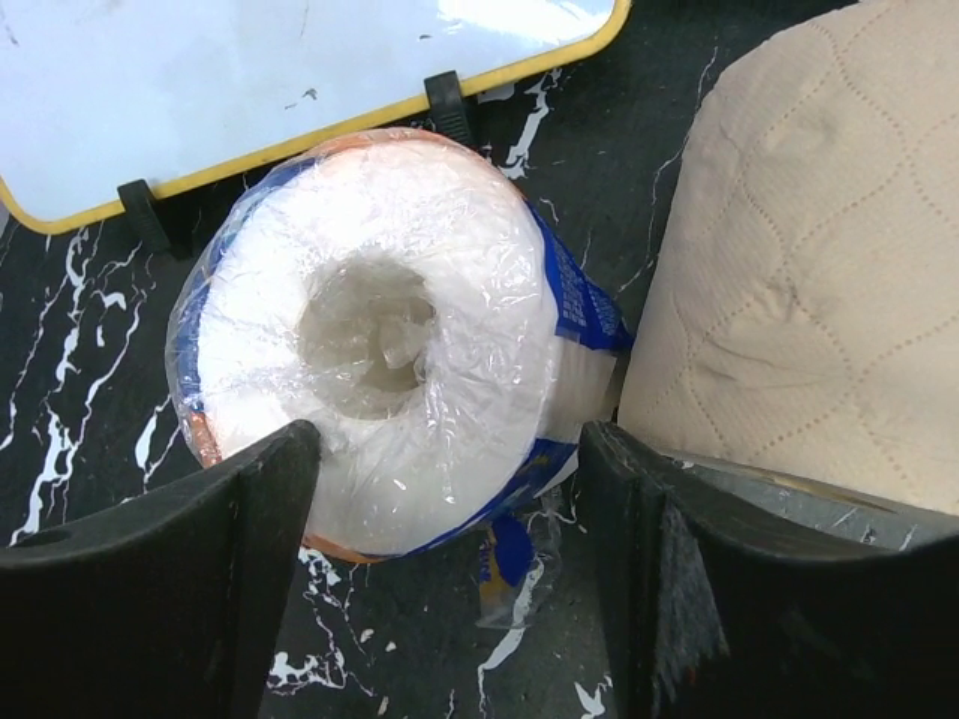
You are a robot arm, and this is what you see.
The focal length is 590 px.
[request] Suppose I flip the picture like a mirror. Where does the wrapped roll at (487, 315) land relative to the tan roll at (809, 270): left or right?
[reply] Right
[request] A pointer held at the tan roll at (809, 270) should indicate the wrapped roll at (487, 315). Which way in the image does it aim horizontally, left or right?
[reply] Left
